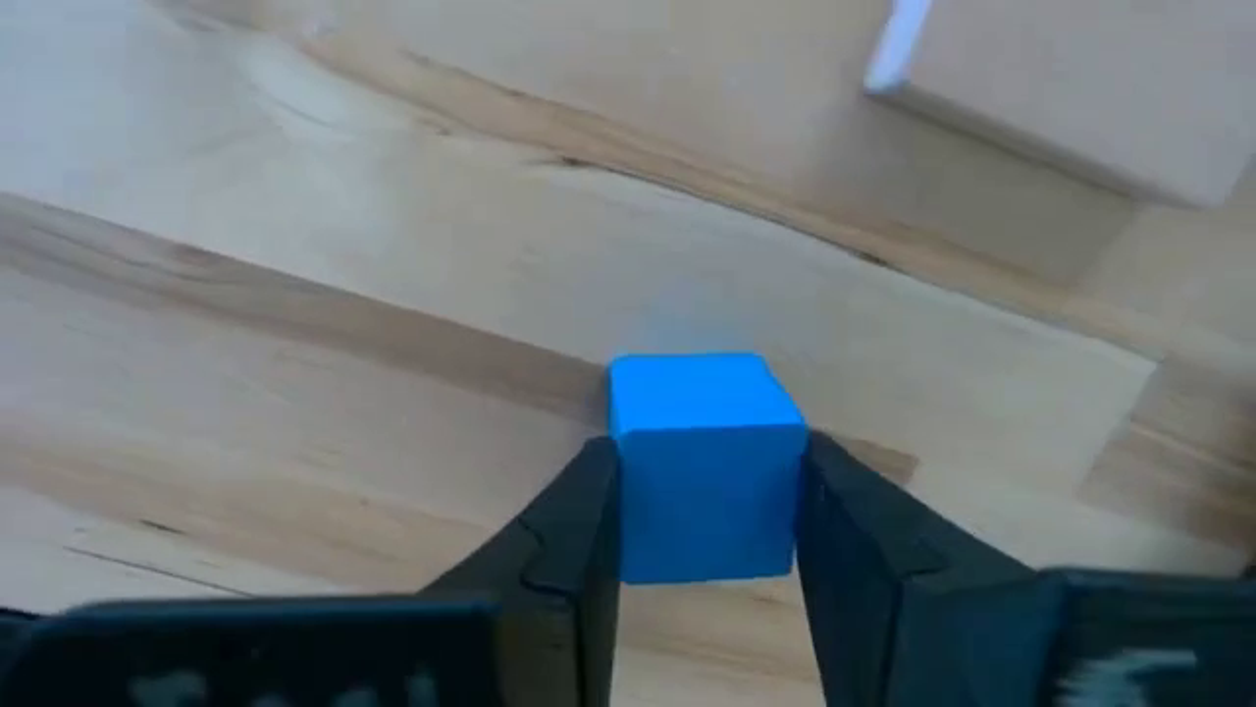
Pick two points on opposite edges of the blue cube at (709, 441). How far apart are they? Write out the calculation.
Real size ≈ 4.1 cm
Edge pixels: (707, 354), (713, 578)
Apparent size = √((713 - 707)² + (578 - 354)²) = 224 px
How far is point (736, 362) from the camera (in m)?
0.123
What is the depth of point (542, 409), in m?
0.130
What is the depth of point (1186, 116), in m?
0.099
